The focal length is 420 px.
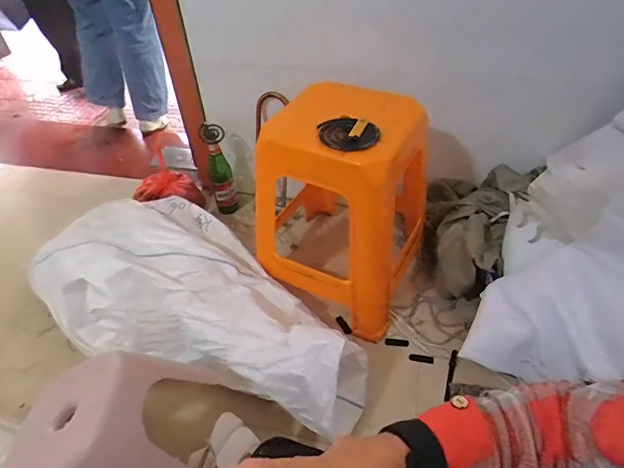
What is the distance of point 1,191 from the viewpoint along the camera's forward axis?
1.476m

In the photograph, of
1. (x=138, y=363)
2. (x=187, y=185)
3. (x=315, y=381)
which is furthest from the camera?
(x=187, y=185)

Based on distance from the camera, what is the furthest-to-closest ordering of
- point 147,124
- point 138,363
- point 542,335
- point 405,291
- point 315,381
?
point 147,124 > point 405,291 > point 542,335 > point 315,381 > point 138,363

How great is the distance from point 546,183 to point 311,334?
29.16 inches

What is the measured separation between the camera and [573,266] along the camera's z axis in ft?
3.174

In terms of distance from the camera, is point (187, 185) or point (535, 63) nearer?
point (535, 63)

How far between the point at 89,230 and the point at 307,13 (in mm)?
778

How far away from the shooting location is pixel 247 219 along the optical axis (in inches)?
55.57

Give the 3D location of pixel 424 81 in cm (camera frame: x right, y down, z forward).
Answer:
(35.6, -48.5, 133.7)

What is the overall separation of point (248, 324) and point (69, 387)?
1.101ft

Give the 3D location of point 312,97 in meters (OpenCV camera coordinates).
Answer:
(0.000, -0.291, 0.896)

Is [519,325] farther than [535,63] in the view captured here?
No

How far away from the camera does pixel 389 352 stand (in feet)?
3.417

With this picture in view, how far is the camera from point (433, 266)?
1207 millimetres

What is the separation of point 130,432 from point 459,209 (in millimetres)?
958

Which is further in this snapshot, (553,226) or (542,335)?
(553,226)

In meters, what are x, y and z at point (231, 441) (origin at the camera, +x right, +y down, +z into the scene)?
(-0.137, 0.354, 0.718)

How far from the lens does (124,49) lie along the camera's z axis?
1.652 metres

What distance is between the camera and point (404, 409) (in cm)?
96.4

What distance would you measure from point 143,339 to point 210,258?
0.782 feet

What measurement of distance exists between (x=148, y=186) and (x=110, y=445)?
92.1 cm

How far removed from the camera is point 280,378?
0.817 metres

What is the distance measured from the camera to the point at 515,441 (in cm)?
32.8
